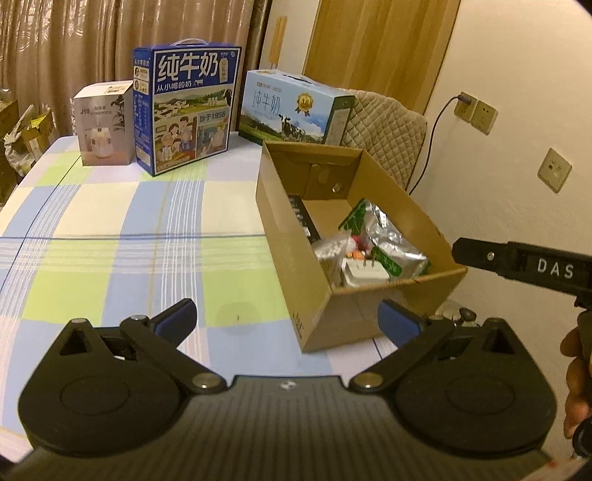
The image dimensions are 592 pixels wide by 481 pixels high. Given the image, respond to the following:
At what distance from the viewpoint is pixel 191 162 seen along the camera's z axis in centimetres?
62.0

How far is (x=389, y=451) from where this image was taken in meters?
0.04

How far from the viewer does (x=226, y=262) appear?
0.42 m

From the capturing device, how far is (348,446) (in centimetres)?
4.0

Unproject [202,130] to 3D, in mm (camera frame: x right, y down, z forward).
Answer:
(-197, -241, 588)

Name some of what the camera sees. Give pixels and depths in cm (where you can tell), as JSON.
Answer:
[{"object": "open cardboard box", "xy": [296, 266], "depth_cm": 32.7}, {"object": "white plug adapter", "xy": [365, 274], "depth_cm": 36.8}, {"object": "checked tablecloth", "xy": [111, 241], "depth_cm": 40.0}, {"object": "black flat box", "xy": [303, 218]}, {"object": "silver foil bag", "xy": [389, 241], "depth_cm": 42.0}, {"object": "white product box", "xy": [106, 126], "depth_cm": 48.5}]

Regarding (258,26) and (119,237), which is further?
(258,26)

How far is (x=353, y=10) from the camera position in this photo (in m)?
0.60

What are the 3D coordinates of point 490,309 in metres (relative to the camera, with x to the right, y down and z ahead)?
(0.624, 0.234, 0.662)

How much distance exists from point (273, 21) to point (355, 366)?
142.3cm

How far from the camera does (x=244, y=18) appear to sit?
111.6 centimetres

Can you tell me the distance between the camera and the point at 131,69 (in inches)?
45.97

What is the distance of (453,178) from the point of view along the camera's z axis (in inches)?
31.76

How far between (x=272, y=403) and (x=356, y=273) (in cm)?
33.2

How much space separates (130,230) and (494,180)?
0.93m

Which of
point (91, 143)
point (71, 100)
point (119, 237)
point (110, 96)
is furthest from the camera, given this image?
point (71, 100)

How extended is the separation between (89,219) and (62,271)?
125mm

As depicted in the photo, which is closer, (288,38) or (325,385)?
(325,385)
